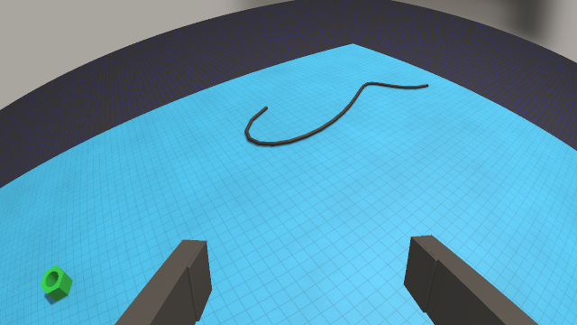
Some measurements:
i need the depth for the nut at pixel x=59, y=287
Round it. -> The camera is 17 centimeters from the nut at pixel x=59, y=287.
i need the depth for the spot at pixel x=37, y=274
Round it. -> The camera is 19 centimeters from the spot at pixel x=37, y=274.
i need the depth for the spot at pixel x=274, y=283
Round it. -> The camera is 19 centimeters from the spot at pixel x=274, y=283.
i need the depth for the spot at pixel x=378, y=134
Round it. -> The camera is 30 centimeters from the spot at pixel x=378, y=134.
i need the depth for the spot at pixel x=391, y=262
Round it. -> The camera is 19 centimeters from the spot at pixel x=391, y=262.
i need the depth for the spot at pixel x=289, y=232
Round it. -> The camera is 22 centimeters from the spot at pixel x=289, y=232.
